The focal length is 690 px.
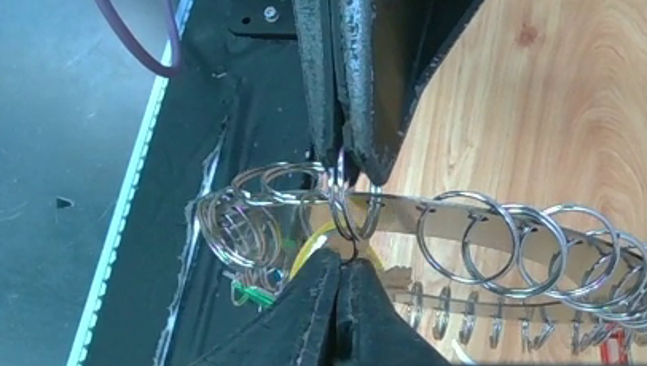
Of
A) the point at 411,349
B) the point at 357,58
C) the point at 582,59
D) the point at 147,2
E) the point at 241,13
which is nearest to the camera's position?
the point at 411,349

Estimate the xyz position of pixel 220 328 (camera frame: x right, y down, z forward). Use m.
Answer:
(-0.061, 0.089, 0.419)

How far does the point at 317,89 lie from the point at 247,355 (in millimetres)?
60

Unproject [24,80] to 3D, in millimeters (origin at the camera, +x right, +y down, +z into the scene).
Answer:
(-228, -79, 541)

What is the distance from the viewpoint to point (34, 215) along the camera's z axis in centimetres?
49.0

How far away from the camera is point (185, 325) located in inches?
16.74

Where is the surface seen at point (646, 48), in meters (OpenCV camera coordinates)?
(0.198, -0.082, 0.404)

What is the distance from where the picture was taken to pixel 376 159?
132 mm

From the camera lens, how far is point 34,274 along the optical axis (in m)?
0.472

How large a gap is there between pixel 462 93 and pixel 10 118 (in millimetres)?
340

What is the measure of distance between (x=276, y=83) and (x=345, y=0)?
1.137 feet

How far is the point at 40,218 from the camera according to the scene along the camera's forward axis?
488mm

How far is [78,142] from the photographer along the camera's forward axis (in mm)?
503

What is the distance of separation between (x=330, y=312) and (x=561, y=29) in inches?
14.62

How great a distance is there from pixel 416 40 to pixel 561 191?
0.871ft

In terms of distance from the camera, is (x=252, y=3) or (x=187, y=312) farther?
(x=252, y=3)

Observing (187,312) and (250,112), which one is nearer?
(187,312)

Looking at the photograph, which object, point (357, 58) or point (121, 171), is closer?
point (357, 58)

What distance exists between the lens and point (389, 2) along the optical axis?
5.39 inches

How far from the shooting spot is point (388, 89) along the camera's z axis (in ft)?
0.449

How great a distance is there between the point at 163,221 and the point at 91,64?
6.00 inches

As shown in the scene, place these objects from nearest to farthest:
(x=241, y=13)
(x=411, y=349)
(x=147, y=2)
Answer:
(x=411, y=349) → (x=241, y=13) → (x=147, y=2)

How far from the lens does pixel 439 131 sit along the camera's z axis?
1.394 ft
